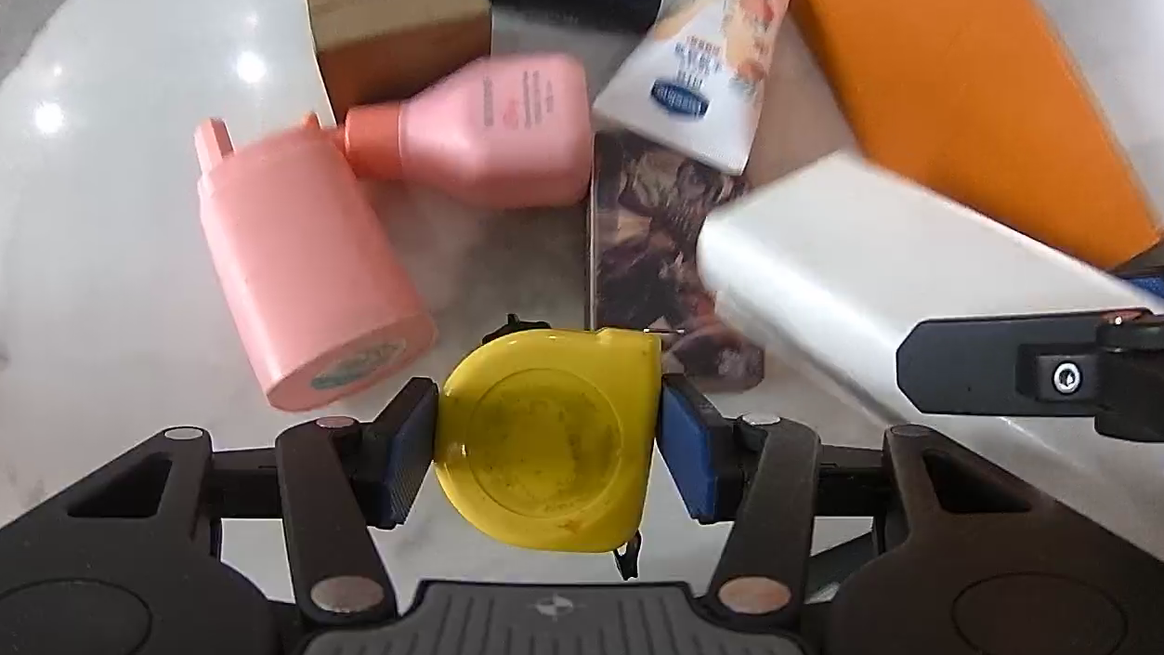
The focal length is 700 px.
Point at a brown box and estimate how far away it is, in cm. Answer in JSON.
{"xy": [393, 17], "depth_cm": 20.6}
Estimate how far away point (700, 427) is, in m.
0.112
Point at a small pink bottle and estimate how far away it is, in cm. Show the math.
Position in the image: (495, 137)
Edges: (461, 68), (468, 204)
Apparent span = √((468 - 461)² + (204 - 68)²) = 136 px
Real span ≈ 4.5 cm
Distance = focal length × real span / apparent span = 700 × 4.5 / 136 = 23.2 cm
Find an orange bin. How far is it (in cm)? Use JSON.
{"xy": [922, 54], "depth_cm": 21.9}
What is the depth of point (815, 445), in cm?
9.4
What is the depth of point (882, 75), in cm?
24.5
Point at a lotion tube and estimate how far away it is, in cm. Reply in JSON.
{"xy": [699, 63], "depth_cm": 24.6}
